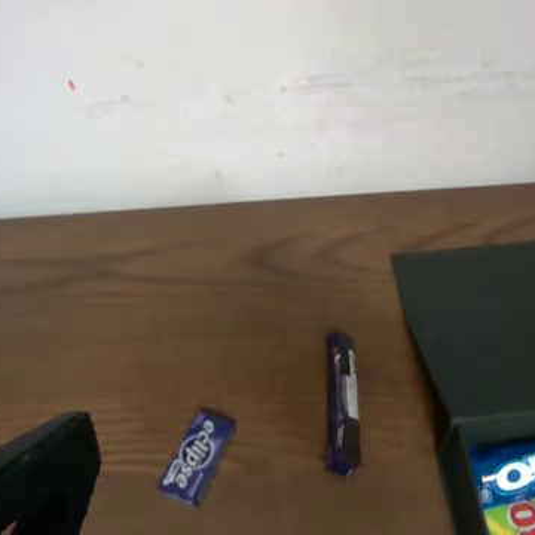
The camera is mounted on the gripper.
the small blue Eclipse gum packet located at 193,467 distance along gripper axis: 9 in
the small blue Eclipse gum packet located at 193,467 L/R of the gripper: left
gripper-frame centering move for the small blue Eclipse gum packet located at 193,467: 4 in to the left / 11 in down
